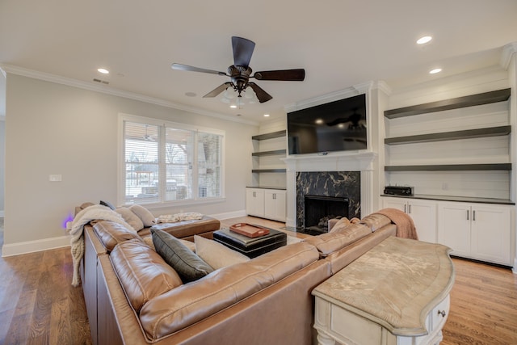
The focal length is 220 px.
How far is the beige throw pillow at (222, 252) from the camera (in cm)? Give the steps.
Endpoints: (194, 235), (246, 261)
Actual size ≈ 36.9 cm
Size in pixels = √((246 - 194)² + (261 - 235)²) = 58 px
Depth = focal length · actual size / size in pixels = 220 · 36.9 / 58 = 140.0 cm
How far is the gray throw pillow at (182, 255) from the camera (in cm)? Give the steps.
Endpoints: (151, 228), (203, 277)
Actual size ≈ 39.5 cm
Size in pixels = √((203 - 151)² + (277 - 228)²) = 71 px
Depth = focal length · actual size / size in pixels = 220 · 39.5 / 71 = 122.4 cm
